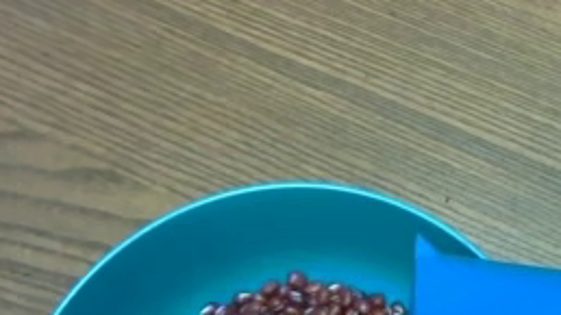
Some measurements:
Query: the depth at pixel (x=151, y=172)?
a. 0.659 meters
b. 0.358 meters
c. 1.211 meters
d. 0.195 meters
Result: b
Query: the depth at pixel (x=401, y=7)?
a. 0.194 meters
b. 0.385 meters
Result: b
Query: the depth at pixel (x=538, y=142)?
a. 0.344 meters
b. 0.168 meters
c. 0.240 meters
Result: a
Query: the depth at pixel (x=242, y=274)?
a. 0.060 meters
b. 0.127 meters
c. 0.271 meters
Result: c
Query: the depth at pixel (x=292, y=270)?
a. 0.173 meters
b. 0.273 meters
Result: b
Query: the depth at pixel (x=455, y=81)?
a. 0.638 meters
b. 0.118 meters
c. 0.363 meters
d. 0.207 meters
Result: c
